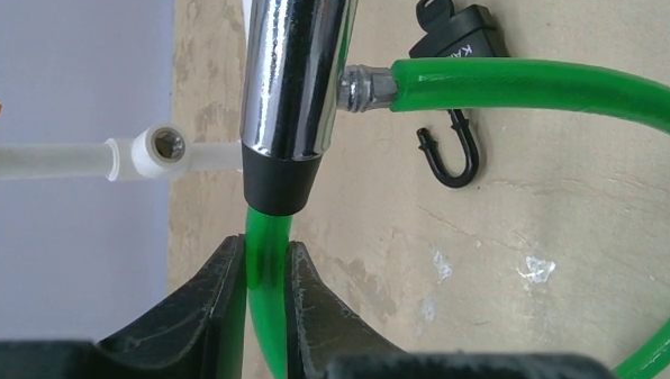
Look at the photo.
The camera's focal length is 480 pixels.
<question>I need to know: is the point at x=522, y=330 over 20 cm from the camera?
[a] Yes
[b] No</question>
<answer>a</answer>
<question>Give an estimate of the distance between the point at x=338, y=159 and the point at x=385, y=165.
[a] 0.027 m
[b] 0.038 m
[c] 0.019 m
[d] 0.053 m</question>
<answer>d</answer>
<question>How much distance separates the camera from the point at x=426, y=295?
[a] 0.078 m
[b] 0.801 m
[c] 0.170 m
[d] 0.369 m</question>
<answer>d</answer>
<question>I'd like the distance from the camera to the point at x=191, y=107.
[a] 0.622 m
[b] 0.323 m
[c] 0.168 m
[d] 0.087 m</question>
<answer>a</answer>
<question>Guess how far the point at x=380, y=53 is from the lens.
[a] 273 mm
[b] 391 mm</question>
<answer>b</answer>
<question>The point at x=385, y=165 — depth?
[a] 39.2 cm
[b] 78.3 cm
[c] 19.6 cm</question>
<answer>a</answer>
